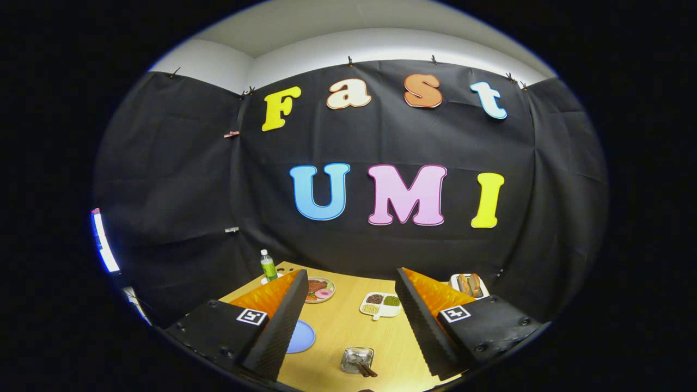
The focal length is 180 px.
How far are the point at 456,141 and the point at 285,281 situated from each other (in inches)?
33.05

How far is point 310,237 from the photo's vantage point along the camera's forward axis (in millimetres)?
931

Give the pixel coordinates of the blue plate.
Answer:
(302, 336)

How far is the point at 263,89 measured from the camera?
2.893 ft

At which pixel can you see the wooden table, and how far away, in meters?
[337, 326], 0.481 meters

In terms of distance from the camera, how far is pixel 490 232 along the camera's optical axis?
67.0 centimetres

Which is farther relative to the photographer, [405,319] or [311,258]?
[311,258]

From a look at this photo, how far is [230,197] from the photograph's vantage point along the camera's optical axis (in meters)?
1.008

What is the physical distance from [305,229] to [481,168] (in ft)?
3.115

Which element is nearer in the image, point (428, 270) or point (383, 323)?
point (383, 323)

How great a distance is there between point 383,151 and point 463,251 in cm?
67.1

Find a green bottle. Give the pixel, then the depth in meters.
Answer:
(267, 265), 0.719 meters

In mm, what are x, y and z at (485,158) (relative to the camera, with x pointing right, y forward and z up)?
(609, 628, 237)

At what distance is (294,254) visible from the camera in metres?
1.004

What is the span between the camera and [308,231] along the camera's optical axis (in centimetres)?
92.8

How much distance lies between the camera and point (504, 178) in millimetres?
611

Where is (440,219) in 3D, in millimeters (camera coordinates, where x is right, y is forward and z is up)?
(396, 733, -85)

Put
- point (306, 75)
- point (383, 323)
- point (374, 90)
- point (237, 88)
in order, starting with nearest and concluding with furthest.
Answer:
point (383, 323)
point (374, 90)
point (306, 75)
point (237, 88)

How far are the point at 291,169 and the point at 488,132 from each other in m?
1.032

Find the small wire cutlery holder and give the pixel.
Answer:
(356, 359)

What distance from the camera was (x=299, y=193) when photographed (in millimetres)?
903
